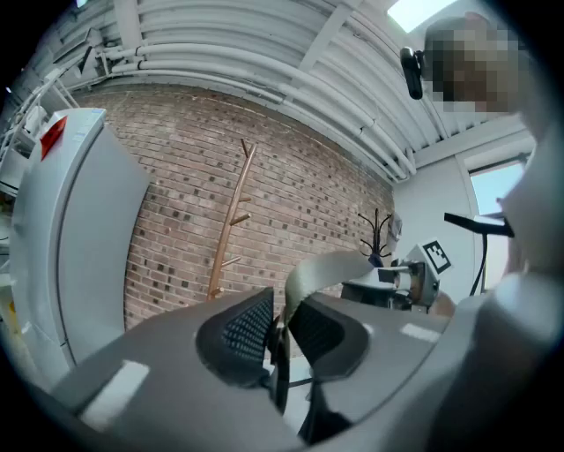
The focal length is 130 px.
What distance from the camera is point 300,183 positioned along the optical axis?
1051 mm

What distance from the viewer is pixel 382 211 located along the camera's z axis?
4.882ft

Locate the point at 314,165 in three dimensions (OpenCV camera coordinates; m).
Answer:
(0.307, -0.542, 1.134)

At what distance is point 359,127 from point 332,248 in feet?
4.04

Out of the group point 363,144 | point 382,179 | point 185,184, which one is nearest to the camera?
point 185,184

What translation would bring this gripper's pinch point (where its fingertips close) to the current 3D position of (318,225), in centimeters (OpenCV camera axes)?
(30.4, -4.7, 95.5)

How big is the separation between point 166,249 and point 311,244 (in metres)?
1.01

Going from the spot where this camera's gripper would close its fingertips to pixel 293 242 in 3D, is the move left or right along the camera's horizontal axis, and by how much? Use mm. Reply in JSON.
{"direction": "right", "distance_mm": 90}

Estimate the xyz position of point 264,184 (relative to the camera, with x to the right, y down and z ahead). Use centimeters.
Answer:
(-11.5, -29.8, 94.1)

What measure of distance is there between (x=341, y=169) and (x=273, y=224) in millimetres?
970

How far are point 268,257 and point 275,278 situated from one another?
0.526 feet

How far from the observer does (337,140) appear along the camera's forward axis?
130.5 cm

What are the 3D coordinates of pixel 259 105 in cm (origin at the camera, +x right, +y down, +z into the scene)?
(-20.3, -115.2, 101.8)

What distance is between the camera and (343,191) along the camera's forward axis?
1.23 meters

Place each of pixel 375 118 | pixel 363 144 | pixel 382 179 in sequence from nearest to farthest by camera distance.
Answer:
pixel 375 118, pixel 363 144, pixel 382 179

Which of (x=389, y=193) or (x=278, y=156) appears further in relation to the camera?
(x=389, y=193)

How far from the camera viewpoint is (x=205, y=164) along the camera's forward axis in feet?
2.63

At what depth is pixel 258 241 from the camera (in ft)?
2.88

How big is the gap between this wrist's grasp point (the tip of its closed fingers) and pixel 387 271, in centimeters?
14.4

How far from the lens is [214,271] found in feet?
1.51

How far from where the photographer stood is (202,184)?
30.81 inches

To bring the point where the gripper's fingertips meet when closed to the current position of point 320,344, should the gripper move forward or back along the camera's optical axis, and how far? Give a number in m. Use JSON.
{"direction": "back", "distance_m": 0.043}

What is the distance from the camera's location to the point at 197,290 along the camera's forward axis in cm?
70.1

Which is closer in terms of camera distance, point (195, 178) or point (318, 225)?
point (195, 178)

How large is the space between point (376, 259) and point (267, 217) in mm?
848

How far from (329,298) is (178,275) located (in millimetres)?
923
